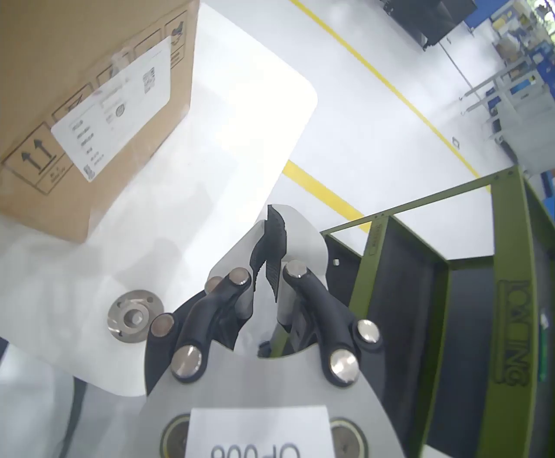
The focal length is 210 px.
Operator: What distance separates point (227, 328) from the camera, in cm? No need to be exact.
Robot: 8 centimeters.
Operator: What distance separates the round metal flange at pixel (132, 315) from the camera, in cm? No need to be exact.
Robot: 23 centimeters.
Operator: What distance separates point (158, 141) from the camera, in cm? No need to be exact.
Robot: 28 centimeters.
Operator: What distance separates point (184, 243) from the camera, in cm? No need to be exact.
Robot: 27 centimeters.
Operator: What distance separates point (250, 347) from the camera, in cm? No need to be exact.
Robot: 86 centimeters.
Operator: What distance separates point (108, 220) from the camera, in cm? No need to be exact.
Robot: 25 centimeters.
